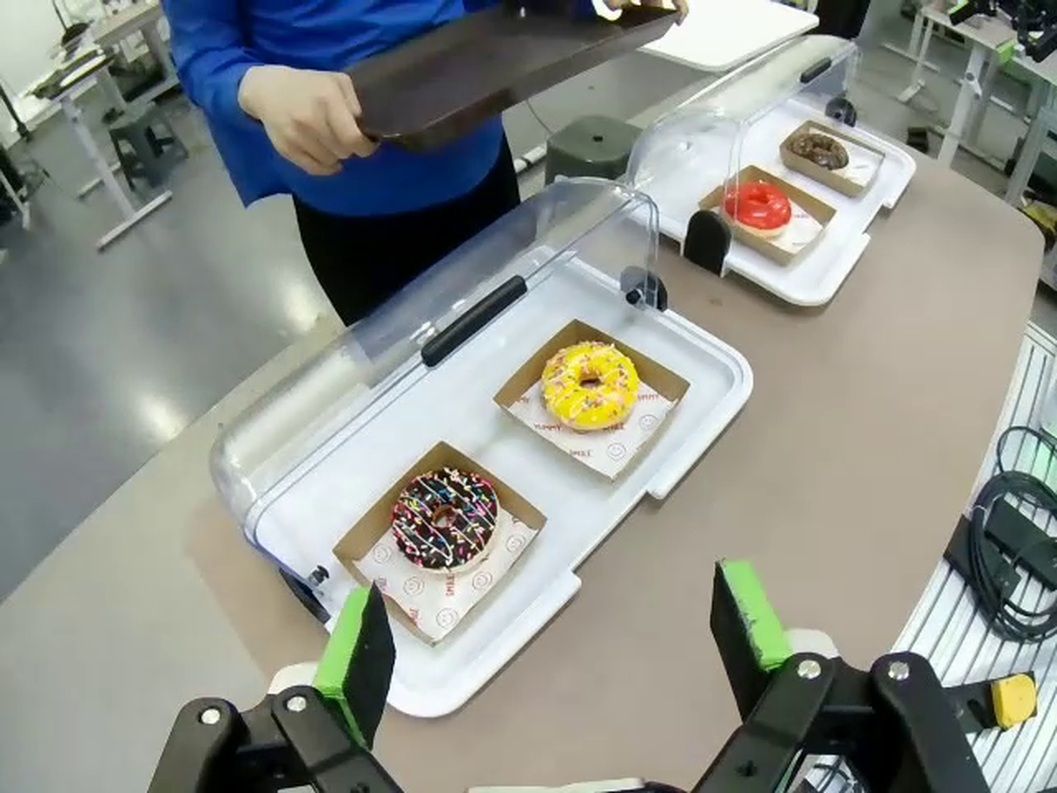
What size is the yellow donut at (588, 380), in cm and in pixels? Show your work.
Actual size ≈ 9.1 cm
Edge pixels: (542, 386), (638, 386)
Apparent size = 638 - 542 = 96 px
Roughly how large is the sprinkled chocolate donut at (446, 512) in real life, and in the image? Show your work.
Actual size ≈ 9.0 cm
Edge pixels: (433, 569), (455, 469)
Apparent size = sqrt((455 - 433)^2 + (569 - 469)^2) = 102 px
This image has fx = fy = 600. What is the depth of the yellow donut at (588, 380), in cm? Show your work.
Depth = focal length * actual size / apparent size = 600 * 9.1 / 96 = 56.9 cm
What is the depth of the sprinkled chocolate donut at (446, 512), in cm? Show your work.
Depth = focal length * actual size / apparent size = 600 * 9.0 / 102 = 52.9 cm
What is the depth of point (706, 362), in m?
0.587
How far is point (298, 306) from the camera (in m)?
2.029
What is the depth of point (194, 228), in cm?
240.2
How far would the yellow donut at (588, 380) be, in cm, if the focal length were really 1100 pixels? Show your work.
Depth = focal length * actual size / apparent size = 1100 * 9.1 / 96 = 104.3 cm
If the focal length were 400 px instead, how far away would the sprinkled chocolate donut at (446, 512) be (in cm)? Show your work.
Depth = focal length * actual size / apparent size = 400 * 9.0 / 102 = 35.3 cm
